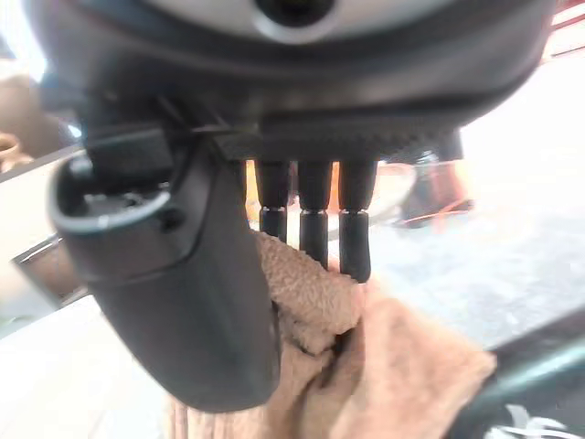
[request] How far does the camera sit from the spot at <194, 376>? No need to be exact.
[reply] It's roughly 7 centimetres from the lens.
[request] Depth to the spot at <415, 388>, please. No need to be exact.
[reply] I'd say 9 centimetres.
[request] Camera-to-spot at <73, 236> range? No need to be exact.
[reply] The spot at <73, 236> sits about 5 centimetres away.
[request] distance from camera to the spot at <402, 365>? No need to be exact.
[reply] The depth is 10 centimetres.
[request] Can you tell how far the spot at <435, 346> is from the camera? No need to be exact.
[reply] Roughly 10 centimetres.
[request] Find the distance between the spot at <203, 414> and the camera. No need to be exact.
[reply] 10 centimetres.
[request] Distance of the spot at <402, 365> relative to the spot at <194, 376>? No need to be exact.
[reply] Just about 7 centimetres.
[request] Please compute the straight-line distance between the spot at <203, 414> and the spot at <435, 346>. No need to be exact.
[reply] Roughly 9 centimetres.
